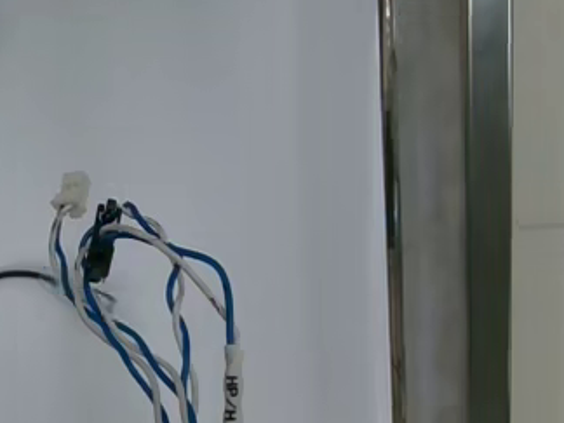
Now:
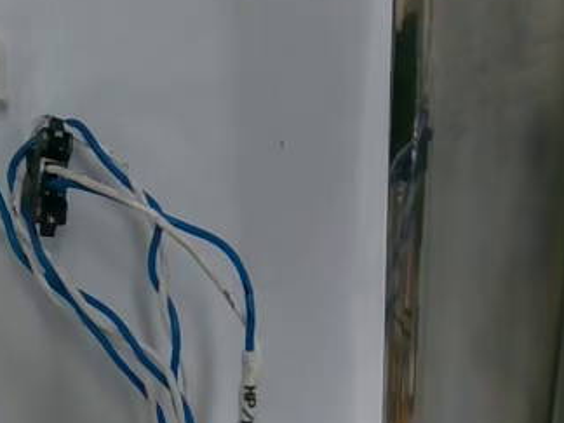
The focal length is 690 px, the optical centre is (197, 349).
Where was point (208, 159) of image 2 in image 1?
[284, 264]
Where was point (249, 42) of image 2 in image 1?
[303, 206]
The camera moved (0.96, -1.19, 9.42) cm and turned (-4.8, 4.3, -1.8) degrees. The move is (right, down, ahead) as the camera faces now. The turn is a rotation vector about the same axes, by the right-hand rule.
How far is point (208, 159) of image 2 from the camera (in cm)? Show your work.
Match in image 1: (284, 264)
Lens distortion: small
Corrected for the turn = (284, 264) rotated by (4.8, -4.3, 1.8) degrees = (236, 207)
Shift in y = 207 - 159 = 48 px
Pixels from centre = 207 - 349 = -142 px
Depth = (focal length * move down - pixels from centre * move ahead) / shift = (690 * (-1.19) - (-142) * 9.42) / 48 = (-821.1 - (-1337.64)) / 48 = 516.54 / 48 = 10.8 cm
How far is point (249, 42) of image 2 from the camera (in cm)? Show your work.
Match in image 1: (303, 206)
Lens distortion: small
Corrected for the turn = (303, 206) rotated by (4.8, -4.3, 1.8) degrees = (258, 149)
Shift in y = 149 - 42 = 107 px
Pixels from centre = 149 - 349 = -200 px
Depth = (focal length * move down - pixels from centre * move ahead) / shift = (690 * (-1.19) - (-200) * 9.42) / 107 = (-821.1 - (-1884)) / 107 = 1062.9 / 107 = 9.9 cm
